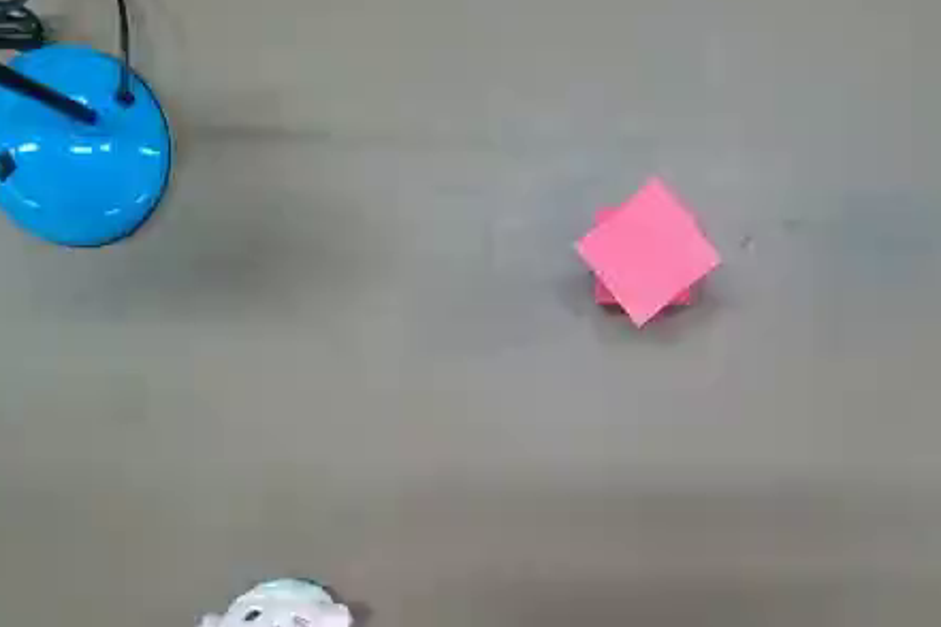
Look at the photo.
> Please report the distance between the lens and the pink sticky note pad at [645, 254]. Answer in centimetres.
Around 46.9 centimetres
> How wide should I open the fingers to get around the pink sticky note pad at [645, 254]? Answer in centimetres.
Around 6.2 centimetres
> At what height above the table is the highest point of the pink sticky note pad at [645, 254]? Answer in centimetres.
Around 12.3 centimetres
